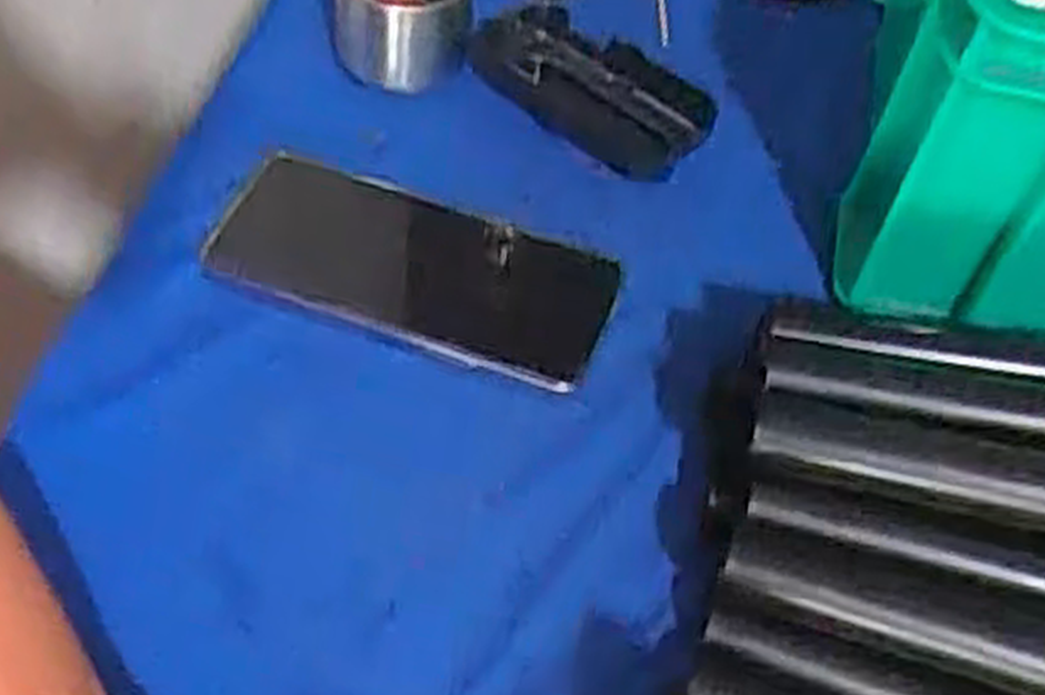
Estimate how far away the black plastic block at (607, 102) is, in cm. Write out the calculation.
Endpoints: (486, 20), (693, 150)
True size: about 11.2 cm
Apparent size = sqrt((693 - 486)^2 + (150 - 20)^2) = 244 px
Focal length: about 1250 px
Distance = focal length * true size / apparent size = 1250 * 11.2 / 244 = 57.4 cm
